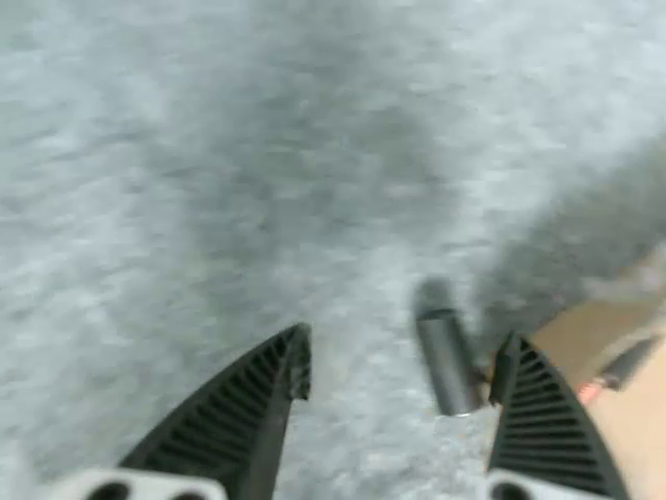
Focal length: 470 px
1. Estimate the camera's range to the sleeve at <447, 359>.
16.3 cm
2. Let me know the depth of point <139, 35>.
16.5 cm
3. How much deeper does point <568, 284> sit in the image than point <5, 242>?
2.5 cm
